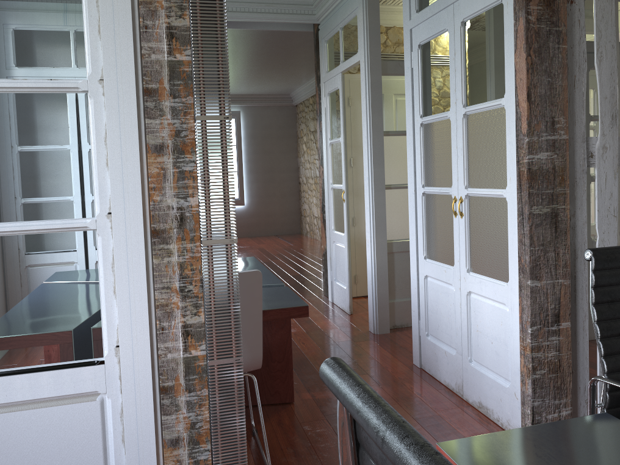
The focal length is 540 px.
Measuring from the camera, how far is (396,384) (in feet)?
11.0

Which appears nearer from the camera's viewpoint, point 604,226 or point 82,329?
point 82,329

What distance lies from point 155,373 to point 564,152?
164 centimetres

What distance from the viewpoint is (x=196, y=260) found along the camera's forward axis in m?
1.77

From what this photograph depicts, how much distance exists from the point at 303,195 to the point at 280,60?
3949mm

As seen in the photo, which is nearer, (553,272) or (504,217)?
(553,272)

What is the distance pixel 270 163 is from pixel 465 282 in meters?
8.94

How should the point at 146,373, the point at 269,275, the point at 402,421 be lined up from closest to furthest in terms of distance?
the point at 402,421 < the point at 146,373 < the point at 269,275

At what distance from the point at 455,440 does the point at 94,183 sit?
4.15ft

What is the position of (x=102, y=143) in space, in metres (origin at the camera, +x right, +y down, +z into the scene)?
(-0.65, -0.28, 1.68)

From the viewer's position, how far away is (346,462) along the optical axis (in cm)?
82

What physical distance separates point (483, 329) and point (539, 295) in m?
0.89

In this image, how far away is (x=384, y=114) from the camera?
4.30m

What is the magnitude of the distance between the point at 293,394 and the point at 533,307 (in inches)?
62.1

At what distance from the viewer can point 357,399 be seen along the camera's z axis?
2.21 feet

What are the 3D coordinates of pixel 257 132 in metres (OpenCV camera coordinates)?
(-1.11, -2.14, 11.42)

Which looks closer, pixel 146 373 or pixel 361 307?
pixel 146 373

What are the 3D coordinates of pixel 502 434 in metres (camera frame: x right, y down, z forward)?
(0.40, 0.42, 1.16)

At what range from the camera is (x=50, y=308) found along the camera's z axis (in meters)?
1.70

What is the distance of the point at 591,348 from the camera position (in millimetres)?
3834

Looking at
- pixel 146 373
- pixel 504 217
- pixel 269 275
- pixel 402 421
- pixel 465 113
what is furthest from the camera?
pixel 269 275

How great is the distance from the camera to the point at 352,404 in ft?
2.22

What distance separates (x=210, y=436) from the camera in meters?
1.89
